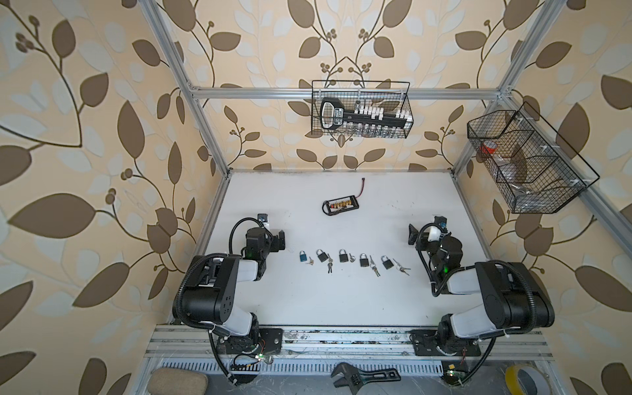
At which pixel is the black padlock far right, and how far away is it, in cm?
(387, 263), 91.9 cm
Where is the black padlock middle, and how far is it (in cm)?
(364, 262), 92.1 cm
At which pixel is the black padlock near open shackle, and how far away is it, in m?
(343, 257), 0.935 m
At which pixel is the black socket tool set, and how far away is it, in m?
(333, 115), 0.864 m
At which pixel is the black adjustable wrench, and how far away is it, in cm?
(353, 379), 68.2 cm
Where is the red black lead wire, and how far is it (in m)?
(363, 179), 1.194 m
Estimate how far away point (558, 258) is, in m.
0.72
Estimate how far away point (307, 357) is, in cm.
73.1
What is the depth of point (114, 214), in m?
0.63
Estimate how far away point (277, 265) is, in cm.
99.1
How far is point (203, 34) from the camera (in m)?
0.81
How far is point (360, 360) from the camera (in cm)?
72.4
